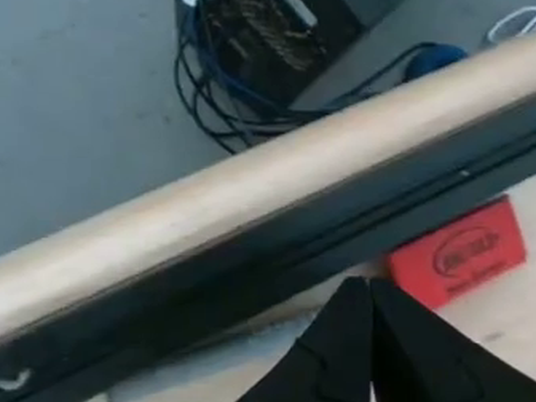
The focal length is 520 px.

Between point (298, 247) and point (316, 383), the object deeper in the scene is point (298, 247).
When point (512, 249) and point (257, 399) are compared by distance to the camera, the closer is point (257, 399).
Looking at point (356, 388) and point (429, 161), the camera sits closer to point (356, 388).
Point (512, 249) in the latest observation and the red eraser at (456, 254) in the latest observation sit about 19 mm from each other.
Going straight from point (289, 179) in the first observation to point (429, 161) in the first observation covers 37 mm.
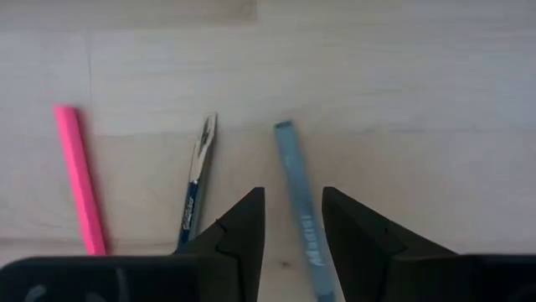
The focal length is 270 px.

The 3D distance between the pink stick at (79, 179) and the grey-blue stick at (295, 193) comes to 95 mm.
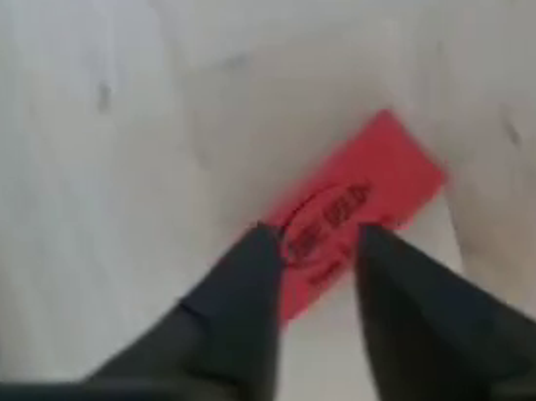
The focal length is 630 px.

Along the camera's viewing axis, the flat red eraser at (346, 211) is 126 mm out.
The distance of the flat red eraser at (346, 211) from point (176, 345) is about 66 mm.
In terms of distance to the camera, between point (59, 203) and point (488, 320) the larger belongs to point (59, 203).
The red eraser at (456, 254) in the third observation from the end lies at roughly 140 mm from the camera.
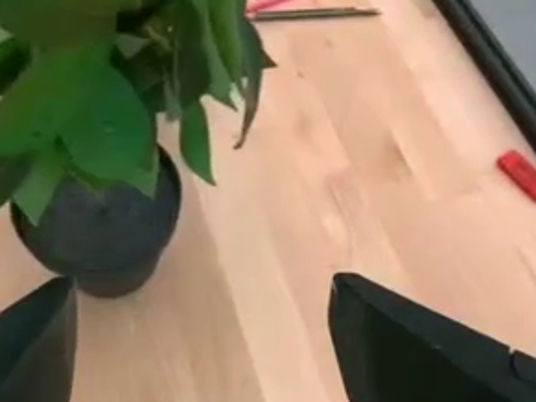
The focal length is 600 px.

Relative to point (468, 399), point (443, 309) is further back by 425 mm.
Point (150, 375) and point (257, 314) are 95 mm apart.
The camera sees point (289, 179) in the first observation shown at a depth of 118 mm.
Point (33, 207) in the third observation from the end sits 124 mm from the camera.
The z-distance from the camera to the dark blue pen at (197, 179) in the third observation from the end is 120 mm.
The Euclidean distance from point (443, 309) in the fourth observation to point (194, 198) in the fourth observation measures 215 mm.
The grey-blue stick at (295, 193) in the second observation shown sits 118 mm from the camera.
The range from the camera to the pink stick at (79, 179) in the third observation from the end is 118 mm.
